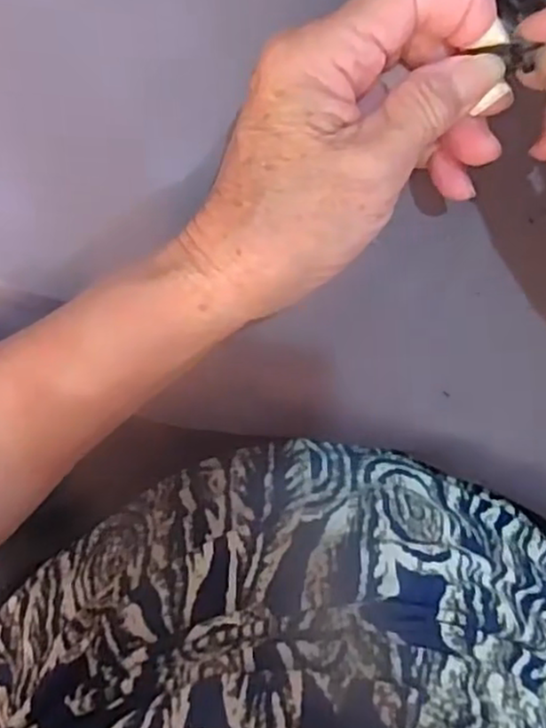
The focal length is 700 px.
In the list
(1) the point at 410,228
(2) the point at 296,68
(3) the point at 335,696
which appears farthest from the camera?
(1) the point at 410,228

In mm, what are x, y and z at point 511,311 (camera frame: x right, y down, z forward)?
(95, -22, 279)

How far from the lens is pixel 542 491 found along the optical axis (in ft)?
0.974

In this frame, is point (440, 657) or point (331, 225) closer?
point (331, 225)

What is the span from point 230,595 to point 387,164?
17.2 centimetres

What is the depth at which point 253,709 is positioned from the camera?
0.785ft

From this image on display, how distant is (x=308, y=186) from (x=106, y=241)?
98mm

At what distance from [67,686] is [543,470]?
20.5 centimetres

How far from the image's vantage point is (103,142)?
0.267 meters

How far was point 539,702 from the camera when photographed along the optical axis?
260 mm

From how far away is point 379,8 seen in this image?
8.19 inches

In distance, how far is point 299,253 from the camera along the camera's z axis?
21.6cm

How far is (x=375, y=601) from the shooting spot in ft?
0.892

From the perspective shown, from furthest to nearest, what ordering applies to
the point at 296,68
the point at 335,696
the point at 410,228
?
1. the point at 410,228
2. the point at 335,696
3. the point at 296,68

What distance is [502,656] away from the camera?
0.902ft

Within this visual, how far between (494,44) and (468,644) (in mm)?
215

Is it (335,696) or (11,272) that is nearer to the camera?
(335,696)

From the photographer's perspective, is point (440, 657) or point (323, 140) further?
point (440, 657)

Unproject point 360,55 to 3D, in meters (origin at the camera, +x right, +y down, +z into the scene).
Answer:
(0.027, -0.095, 0.209)

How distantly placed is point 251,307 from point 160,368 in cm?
3.8

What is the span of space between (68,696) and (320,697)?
102mm

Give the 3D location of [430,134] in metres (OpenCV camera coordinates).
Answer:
(0.050, -0.073, 0.217)

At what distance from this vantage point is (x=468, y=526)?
1.003 ft
